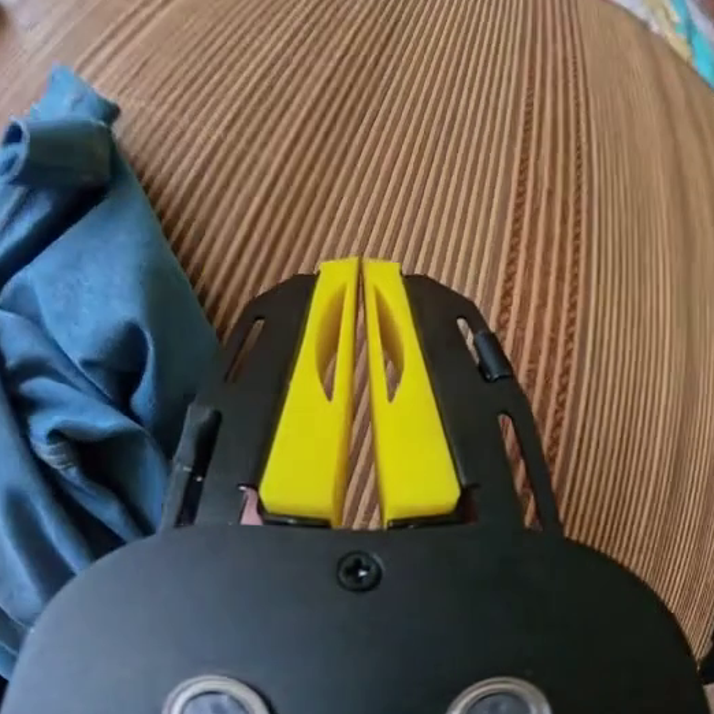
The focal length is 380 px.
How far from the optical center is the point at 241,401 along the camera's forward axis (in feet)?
0.258

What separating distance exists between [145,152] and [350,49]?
157 mm

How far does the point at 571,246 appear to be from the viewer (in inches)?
8.70

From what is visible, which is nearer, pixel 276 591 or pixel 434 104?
pixel 276 591

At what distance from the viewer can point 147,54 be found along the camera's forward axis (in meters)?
0.188

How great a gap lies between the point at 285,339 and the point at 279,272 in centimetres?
10.3

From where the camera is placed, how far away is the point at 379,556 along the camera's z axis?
0.053 m

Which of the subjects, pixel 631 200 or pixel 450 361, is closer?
pixel 450 361

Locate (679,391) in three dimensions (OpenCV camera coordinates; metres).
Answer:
(0.232, 0.037, 0.226)

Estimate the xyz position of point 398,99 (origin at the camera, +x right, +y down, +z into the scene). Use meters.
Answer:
(0.027, -0.164, 0.211)

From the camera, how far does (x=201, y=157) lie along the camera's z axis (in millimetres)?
185

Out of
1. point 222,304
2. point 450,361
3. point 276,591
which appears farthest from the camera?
point 222,304

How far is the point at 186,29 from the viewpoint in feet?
0.637

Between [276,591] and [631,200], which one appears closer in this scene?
[276,591]

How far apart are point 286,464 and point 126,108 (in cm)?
24.3

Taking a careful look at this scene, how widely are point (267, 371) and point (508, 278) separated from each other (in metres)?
0.167

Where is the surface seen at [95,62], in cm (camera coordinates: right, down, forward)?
(-19.2, -19.9, 18.3)

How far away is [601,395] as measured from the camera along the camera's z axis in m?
0.209

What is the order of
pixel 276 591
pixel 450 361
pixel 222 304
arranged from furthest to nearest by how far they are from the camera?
pixel 222 304
pixel 450 361
pixel 276 591

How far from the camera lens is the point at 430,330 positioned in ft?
0.302

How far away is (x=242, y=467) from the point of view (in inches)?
2.73

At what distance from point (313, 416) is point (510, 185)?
21.2 centimetres

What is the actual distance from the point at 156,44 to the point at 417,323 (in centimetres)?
27.7
